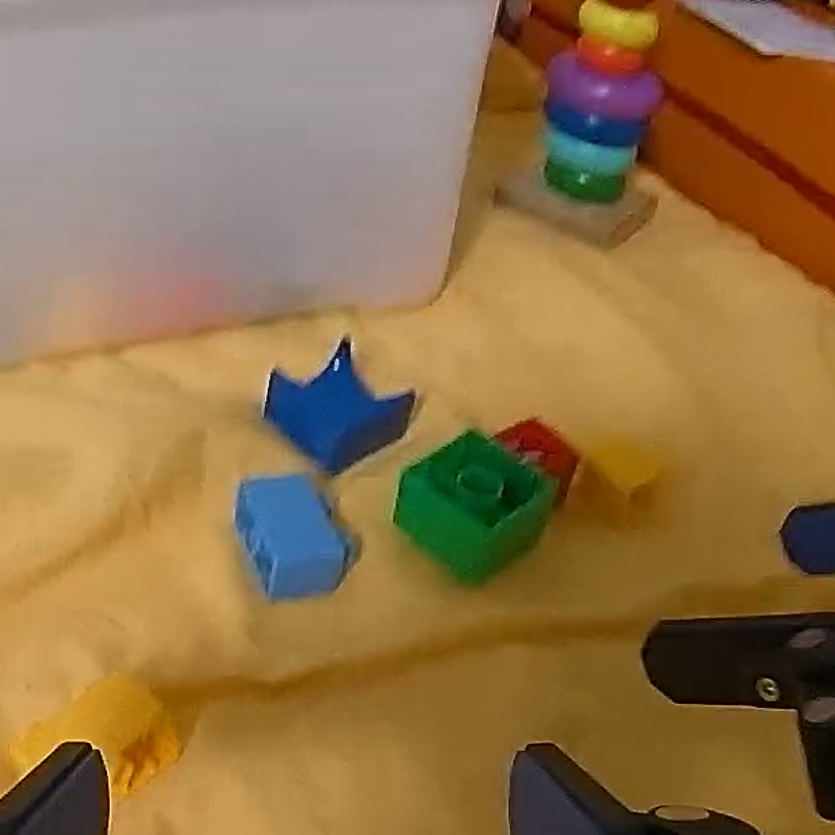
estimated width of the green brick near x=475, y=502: 38 mm.
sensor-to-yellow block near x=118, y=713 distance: 212 mm.
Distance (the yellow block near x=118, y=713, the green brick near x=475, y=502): 109 mm.
